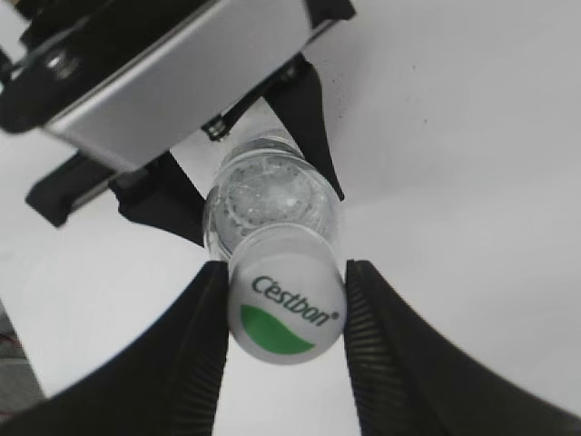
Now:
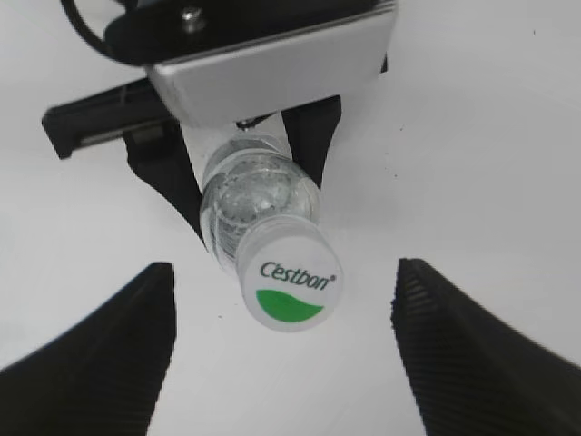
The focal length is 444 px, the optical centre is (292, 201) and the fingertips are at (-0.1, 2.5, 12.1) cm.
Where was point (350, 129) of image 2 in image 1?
[360, 84]
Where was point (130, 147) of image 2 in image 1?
[118, 195]
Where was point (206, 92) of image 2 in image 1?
[115, 131]
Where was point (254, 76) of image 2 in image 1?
[162, 93]
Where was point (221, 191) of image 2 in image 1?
[223, 205]
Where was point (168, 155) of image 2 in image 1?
[155, 191]
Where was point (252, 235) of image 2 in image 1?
[237, 256]
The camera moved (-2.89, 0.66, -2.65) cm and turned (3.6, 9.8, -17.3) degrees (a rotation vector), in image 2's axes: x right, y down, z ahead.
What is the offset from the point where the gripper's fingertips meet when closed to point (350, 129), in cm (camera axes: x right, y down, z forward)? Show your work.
Same point in image 1: (360, 84)
Lens distortion: small
Without the rotation = (360, 84) rotated by (-3.6, -9.8, 17.3) degrees = (311, 128)
Parallax in x = 311 - 350 = -39 px
Pixels from centre = 311 - 292 = 19 px
Depth = (focal length * move right - pixels from centre * move ahead) / parallax = (444 * (-2.89) - 19 * (-2.65)) / (-39) = (-1283.16 - (-50.35)) / (-39) = -1232.81 / (-39) = 31.6 cm
Right of the camera = (x - centre x) * depth / focal length = (350 - 292) * 31.6 / 444 = 4.1 cm
Down from the camera = (y - centre y) * depth / focal length = (129 - 201) * 31.6 / 444 = -5.1 cm
From the fingertips = (right, down, depth) - fingertips = (4.1, -5.1, 31.6) - (-0.1, 2.5, 12.1) = (4.2, -7.6, 19.5) cm
Would the fingertips close on that exact spot? no
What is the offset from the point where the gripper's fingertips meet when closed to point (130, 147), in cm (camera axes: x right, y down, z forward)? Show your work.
Same point in image 1: (118, 195)
Lens distortion: small
Without the rotation = (118, 195) rotated by (-3.6, -9.8, 17.3) degrees = (31, 155)
Parallax in x = 31 - 130 = -99 px
Pixels from centre = 31 - 292 = -261 px
Depth = (focal length * move right - pixels from centre * move ahead) / parallax = (444 * (-2.89) - (-261) * (-2.65)) / (-99) = (-1283.16 - 691.65) / (-99) = -1974.81 / (-99) = 19.9 cm
Right of the camera = (x - centre x) * depth / focal length = (130 - 292) * 19.9 / 444 = -7.3 cm
Down from the camera = (y - centre y) * depth / focal length = (147 - 201) * 19.9 / 444 = -2.4 cm
From the fingertips = (right, down, depth) - fingertips = (-7.3, -2.4, 19.9) - (-0.1, 2.5, 12.1) = (-7.2, -4.9, 7.8) cm
Would the fingertips close on that exact spot? no
